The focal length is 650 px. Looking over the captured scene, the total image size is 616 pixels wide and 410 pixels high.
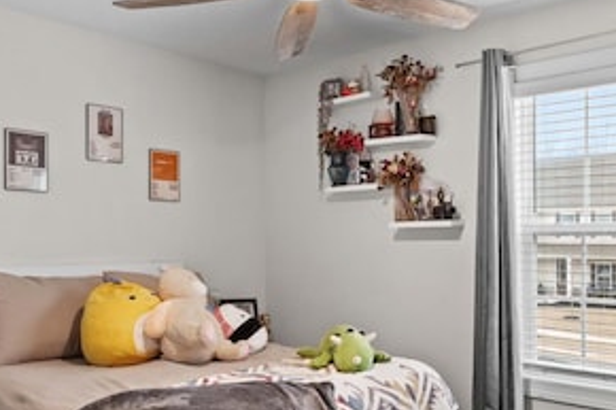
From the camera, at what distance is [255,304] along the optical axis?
430cm

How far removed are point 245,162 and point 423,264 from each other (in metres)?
1.52

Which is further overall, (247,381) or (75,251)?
(75,251)

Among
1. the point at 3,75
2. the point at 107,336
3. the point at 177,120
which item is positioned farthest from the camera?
the point at 177,120

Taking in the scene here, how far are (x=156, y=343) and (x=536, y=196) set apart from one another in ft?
6.55

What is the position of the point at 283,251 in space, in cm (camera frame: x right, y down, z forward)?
(-15, 33, 441)

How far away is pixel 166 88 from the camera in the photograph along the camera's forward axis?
4.05 meters

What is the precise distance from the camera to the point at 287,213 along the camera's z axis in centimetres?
439

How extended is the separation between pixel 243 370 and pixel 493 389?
1278 mm

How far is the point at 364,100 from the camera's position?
393 centimetres

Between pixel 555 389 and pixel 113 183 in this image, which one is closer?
pixel 555 389

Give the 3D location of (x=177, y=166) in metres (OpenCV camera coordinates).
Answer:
(-0.80, -0.23, 4.09)

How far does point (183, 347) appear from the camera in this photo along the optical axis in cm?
288

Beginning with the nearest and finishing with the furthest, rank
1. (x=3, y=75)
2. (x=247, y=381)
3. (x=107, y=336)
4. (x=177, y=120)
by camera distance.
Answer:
(x=247, y=381), (x=107, y=336), (x=3, y=75), (x=177, y=120)

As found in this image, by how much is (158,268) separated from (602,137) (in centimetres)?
251

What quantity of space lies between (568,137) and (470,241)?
0.72 m

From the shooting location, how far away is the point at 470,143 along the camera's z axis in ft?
11.1

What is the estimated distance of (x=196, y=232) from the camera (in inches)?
164

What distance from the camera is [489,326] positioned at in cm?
312

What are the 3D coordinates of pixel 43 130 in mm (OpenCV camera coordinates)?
(-1370, -380, 3501)

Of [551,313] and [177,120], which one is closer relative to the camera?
[551,313]

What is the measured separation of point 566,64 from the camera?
308cm

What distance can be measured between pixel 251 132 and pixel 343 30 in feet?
3.87
